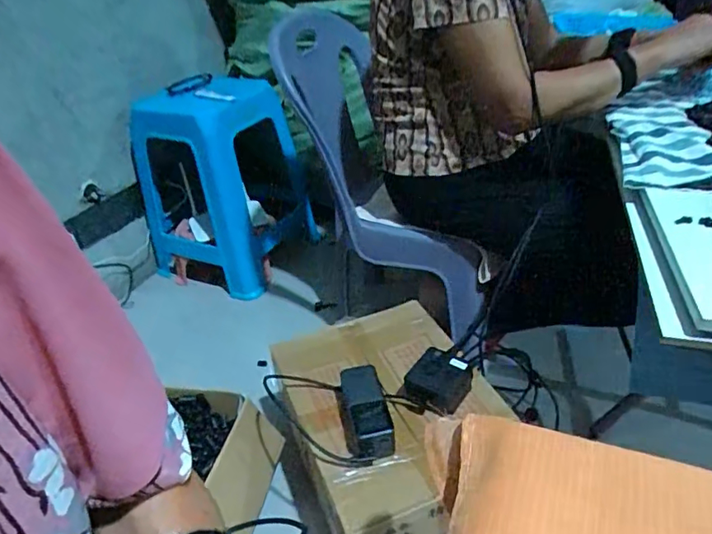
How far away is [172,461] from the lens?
0.304 meters

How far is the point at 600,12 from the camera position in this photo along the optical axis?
1392 mm

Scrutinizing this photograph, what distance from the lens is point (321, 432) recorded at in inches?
29.72

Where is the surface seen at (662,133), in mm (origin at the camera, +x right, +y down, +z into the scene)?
(401, -175, 684)

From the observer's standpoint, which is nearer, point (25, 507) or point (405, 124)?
point (25, 507)

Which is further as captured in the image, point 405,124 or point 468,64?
point 405,124

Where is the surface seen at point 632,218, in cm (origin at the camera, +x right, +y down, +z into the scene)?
(31.9, -5.6, 60.3)

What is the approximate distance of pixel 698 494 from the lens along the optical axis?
304 mm

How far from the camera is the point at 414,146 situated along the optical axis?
2.852 ft

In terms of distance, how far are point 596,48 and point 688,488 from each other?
3.136ft

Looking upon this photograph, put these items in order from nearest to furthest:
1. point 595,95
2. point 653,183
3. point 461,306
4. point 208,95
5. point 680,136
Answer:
point 653,183
point 680,136
point 595,95
point 461,306
point 208,95

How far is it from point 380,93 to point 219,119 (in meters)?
0.449

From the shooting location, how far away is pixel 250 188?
153.5 centimetres

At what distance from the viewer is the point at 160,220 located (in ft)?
4.491

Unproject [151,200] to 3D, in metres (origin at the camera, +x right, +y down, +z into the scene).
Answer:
(-0.528, -0.171, 1.349)

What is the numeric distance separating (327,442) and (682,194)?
54.4cm

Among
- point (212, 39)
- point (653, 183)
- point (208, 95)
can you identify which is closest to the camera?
point (653, 183)

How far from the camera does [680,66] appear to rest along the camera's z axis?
77.2 cm

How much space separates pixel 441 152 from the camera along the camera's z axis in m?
0.832

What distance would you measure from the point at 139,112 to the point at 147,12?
220 millimetres

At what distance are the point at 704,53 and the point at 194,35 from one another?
1.015 m

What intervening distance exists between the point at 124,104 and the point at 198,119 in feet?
0.719

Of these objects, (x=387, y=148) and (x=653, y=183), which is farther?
(x=387, y=148)
